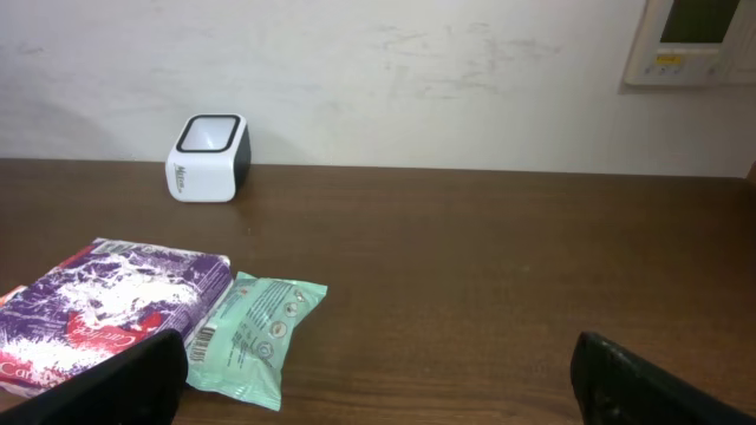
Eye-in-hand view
I want to know the distance between the gripper fingertips and the pale green printed plastic packet.
[1] 426 mm
[2] 926 mm
[3] 196 mm
[4] 2009 mm
3
